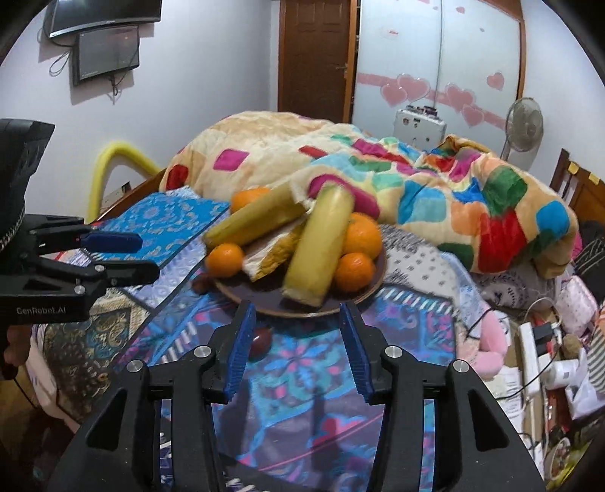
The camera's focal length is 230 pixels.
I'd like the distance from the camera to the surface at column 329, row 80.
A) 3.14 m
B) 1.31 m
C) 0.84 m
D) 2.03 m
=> D
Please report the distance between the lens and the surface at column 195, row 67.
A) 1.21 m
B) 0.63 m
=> A
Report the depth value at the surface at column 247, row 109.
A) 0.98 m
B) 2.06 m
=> B
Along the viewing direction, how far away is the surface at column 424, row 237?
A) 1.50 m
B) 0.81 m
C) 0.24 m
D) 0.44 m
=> D
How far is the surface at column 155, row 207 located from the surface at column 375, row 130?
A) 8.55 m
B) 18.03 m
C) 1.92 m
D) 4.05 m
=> C
